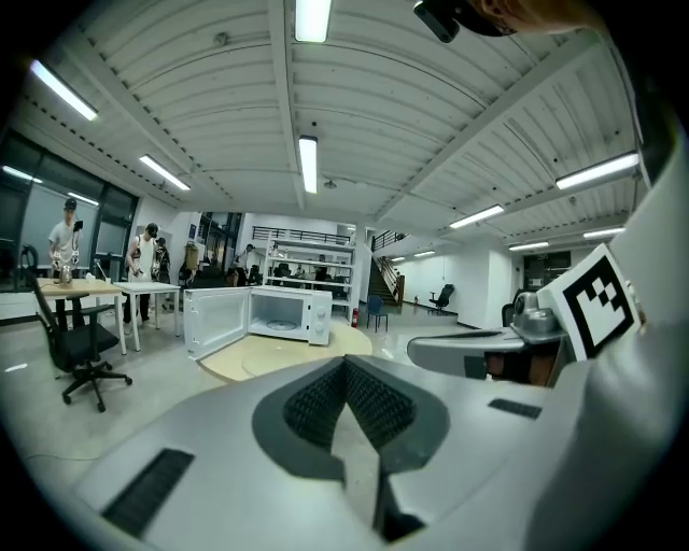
Between the point at <454, 206> and the point at <476, 273>, the more distant from the lens is the point at <476, 273>.
Between the point at <448, 305> and the point at <366, 150>, the more distant from the lens is the point at <448, 305>.
Between the point at <385, 340> and the point at <392, 160>, the more distant from the lens is the point at <385, 340>.
In this image, the depth of the point at <293, 189> is roughly 3.1 metres.
As the crow flies, the point at <392, 160> to the point at <448, 305> is 4.8 metres.
